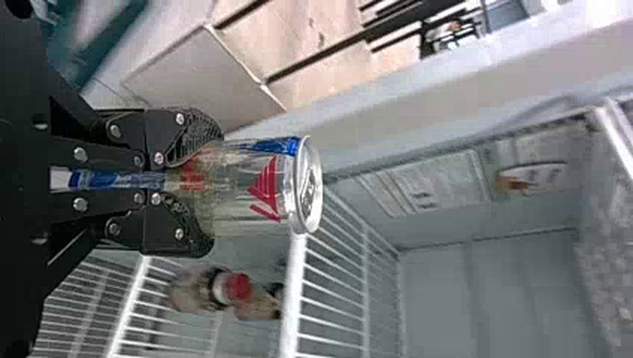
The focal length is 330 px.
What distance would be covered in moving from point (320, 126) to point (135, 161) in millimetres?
225

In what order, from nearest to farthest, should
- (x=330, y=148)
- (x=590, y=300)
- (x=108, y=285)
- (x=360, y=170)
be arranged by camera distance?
(x=330, y=148) → (x=360, y=170) → (x=590, y=300) → (x=108, y=285)

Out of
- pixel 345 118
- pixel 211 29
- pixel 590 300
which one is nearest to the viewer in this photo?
pixel 345 118

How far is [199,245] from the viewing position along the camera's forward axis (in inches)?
6.42

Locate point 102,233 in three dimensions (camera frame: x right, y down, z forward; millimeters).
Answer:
(-86, 22, 126)

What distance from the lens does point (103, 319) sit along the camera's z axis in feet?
2.612

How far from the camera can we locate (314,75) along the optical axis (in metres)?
1.621

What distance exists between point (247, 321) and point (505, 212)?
49.9cm

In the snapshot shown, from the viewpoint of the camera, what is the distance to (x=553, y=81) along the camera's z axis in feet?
0.872

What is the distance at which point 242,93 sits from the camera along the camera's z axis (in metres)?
1.297

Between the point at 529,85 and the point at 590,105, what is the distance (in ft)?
0.204

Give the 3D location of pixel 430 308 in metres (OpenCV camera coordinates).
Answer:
(0.192, 0.230, 0.569)

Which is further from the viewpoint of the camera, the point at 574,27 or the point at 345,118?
the point at 345,118

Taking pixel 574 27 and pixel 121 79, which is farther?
pixel 121 79

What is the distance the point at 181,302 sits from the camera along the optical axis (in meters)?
0.481

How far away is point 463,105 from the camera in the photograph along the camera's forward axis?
292 mm

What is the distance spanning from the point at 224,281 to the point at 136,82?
1197 millimetres

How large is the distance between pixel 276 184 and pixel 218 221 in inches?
1.40

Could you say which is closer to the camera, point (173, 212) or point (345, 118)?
point (173, 212)

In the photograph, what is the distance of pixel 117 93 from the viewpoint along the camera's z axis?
1.366 m

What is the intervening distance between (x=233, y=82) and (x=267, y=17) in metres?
0.382

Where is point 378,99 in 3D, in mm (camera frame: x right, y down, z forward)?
(55, -76, 314)

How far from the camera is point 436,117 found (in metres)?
0.306
